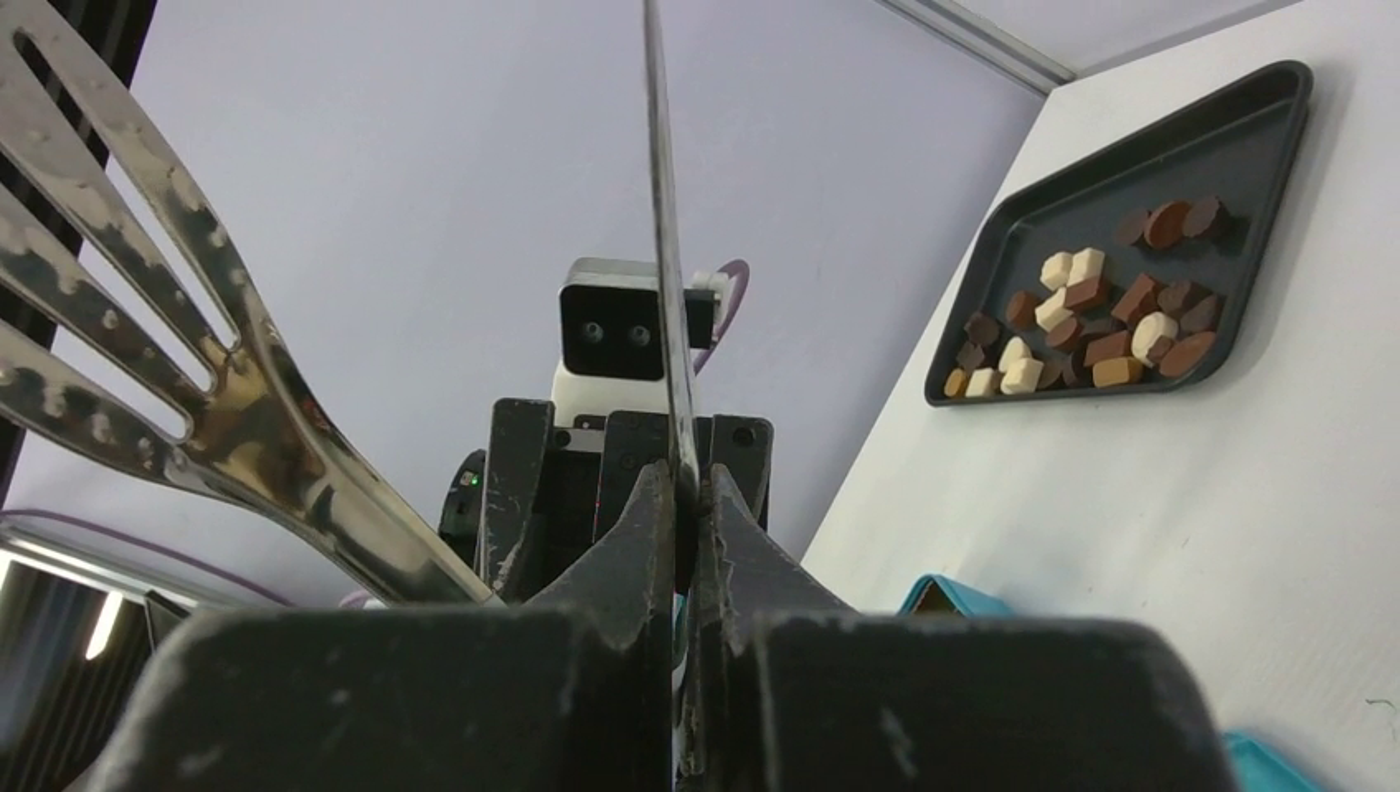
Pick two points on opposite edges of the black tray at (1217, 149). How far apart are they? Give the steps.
Actual span ≈ 34.4 cm
Edges: (927, 378), (1281, 198)
Apparent span = √((1281 − 927)² + (378 − 198)²) = 397 px
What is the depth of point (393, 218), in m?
0.817
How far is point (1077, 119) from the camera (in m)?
0.732
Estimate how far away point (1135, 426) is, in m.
0.482
